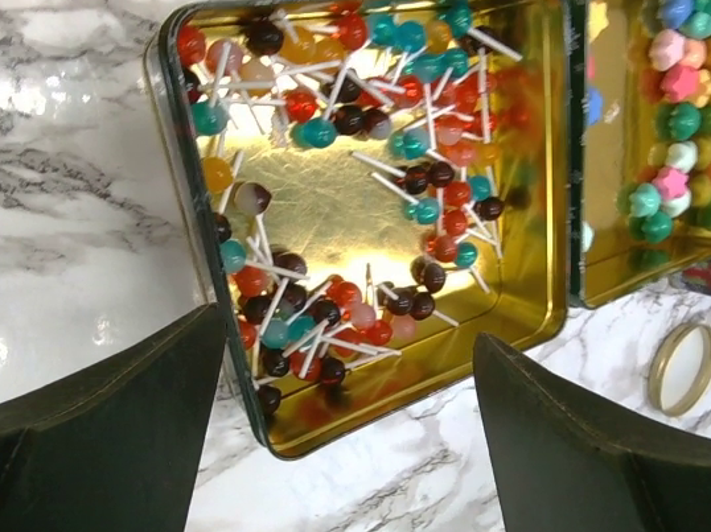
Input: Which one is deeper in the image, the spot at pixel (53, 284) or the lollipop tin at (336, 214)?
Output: From the camera's viewpoint, the farther of the lollipop tin at (336, 214) and the spot at pixel (53, 284) is the lollipop tin at (336, 214).
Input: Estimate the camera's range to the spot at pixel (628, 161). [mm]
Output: From the look of it, the spot at pixel (628, 161) is 347 mm from the camera.
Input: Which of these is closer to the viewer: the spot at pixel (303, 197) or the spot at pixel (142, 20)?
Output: For the spot at pixel (303, 197) versus the spot at pixel (142, 20), closer to the camera is the spot at pixel (142, 20).
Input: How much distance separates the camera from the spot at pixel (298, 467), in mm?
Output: Along the camera's viewing axis, the spot at pixel (298, 467) is 276 mm out.
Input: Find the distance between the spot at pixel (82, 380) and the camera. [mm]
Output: From the look of it, the spot at pixel (82, 380) is 98 mm from the camera.
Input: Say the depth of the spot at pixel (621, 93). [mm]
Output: The depth at the spot at pixel (621, 93) is 329 mm.
